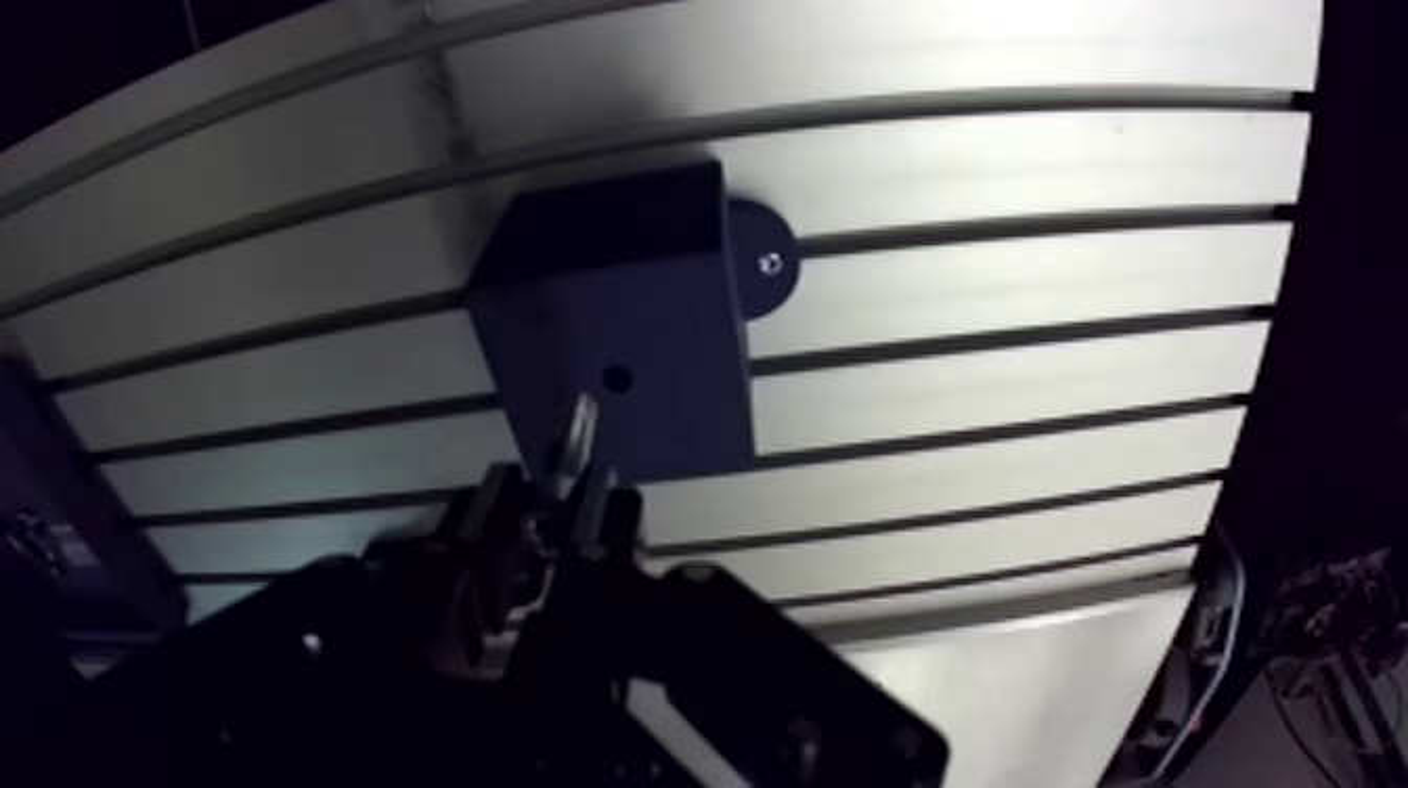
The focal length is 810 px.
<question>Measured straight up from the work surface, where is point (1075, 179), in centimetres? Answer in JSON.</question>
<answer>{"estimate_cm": 0.0}</answer>
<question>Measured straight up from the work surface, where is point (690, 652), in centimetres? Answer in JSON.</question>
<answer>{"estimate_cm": 18.9}</answer>
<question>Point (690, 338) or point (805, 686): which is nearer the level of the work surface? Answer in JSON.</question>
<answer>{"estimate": "point (690, 338)"}</answer>
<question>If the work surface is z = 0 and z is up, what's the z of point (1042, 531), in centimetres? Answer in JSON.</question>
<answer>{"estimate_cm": 0.0}</answer>
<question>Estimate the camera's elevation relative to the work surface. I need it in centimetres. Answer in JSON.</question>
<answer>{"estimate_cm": 26.2}</answer>
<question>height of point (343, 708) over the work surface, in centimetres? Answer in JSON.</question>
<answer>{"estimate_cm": 21.5}</answer>
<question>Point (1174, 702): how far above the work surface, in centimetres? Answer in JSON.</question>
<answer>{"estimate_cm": 2.4}</answer>
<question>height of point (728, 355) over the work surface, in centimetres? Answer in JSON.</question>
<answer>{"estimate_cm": 7.0}</answer>
